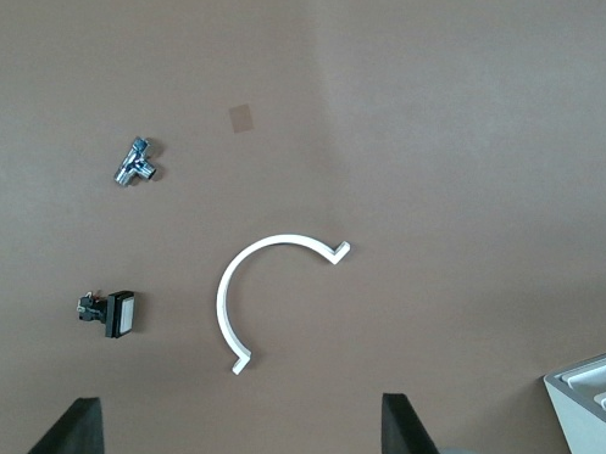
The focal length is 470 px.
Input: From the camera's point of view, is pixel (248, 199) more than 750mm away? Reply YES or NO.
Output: NO
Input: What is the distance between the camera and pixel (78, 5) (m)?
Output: 0.534m
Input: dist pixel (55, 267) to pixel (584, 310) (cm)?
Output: 63.0cm
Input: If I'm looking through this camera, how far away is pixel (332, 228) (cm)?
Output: 55.7cm
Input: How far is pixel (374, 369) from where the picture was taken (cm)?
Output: 56.7cm
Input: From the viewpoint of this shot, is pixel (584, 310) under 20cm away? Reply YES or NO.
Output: NO
